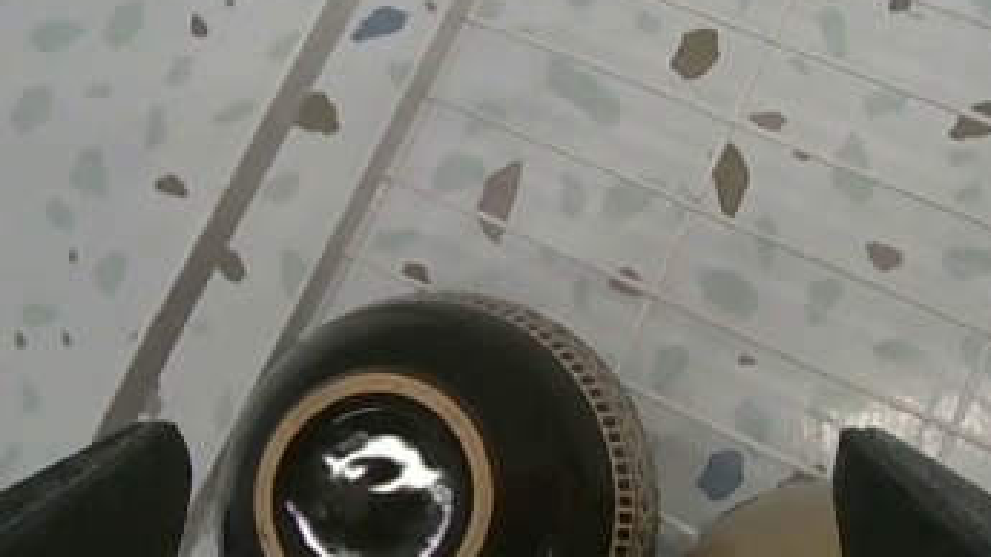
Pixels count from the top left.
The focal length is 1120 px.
Prompt: The dish rack @ (949,50) sits toward which compass direction, east or west, if this photo was taken with the camera level and looking north?
Response: east

Prompt: If the dish rack @ (949,50) were pushed a little toward the left edge of the frame, would it get farther from the centre?
Response: no

